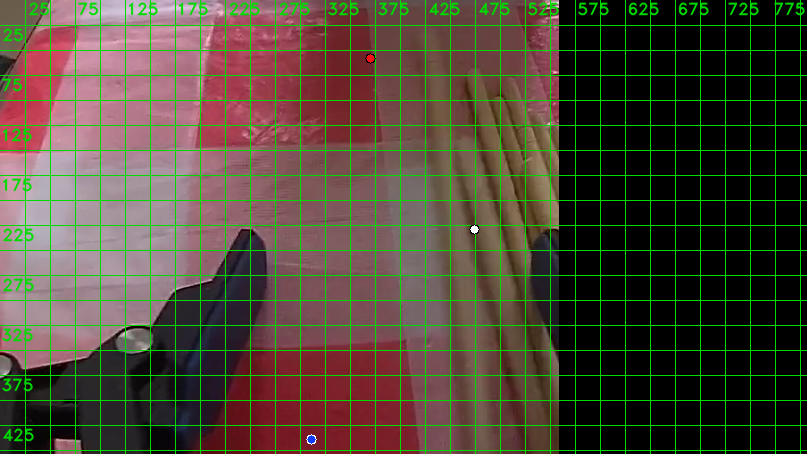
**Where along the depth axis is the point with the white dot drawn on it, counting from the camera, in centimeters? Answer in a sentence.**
The camera sees the point with the white dot drawn on it at a depth of 13.4 cm.

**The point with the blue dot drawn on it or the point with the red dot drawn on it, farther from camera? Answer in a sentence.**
Between the point with the blue dot drawn on it and the point with the red dot drawn on it, the more distant from the lens is the point with the red dot drawn on it.

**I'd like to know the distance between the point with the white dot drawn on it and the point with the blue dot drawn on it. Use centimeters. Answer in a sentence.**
Straight-line distance, the point with the white dot drawn on it to the point with the blue dot drawn on it: 7.1 cm.

